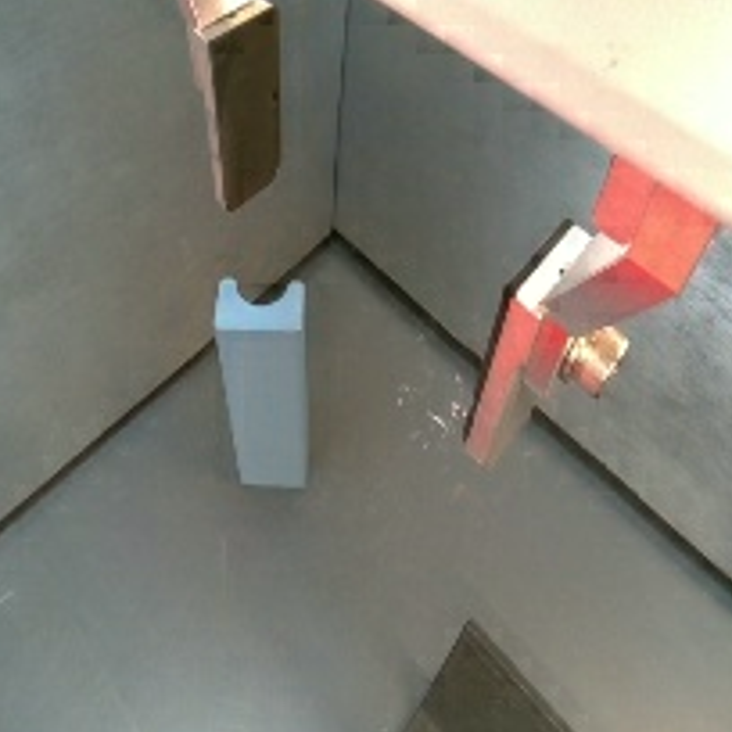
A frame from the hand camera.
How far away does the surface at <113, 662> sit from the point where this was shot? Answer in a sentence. The estimated depth of the surface at <113, 662> from the camera is 264 mm.
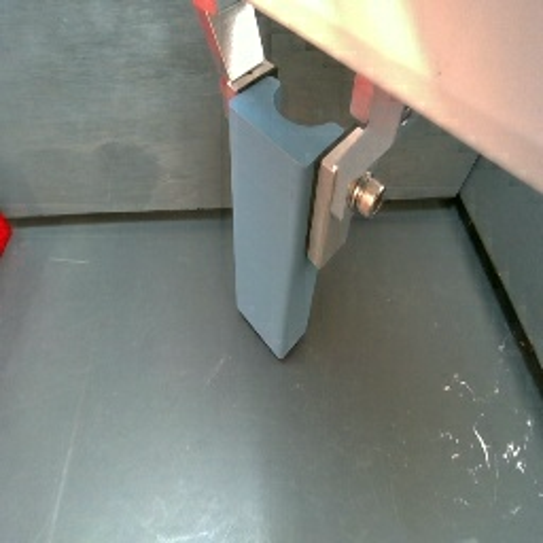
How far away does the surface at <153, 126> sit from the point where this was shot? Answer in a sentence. The estimated depth of the surface at <153, 126> from the camera is 232 mm.
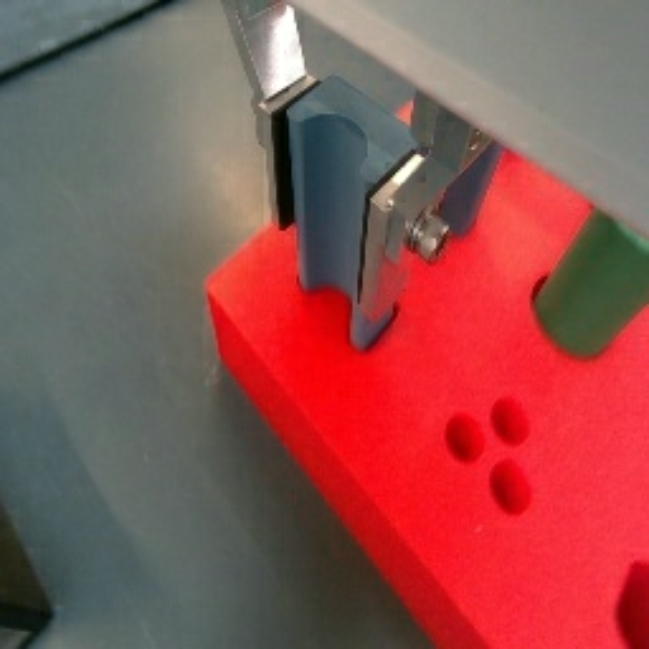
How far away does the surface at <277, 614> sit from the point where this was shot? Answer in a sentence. The estimated depth of the surface at <277, 614> from the camera is 168 mm.
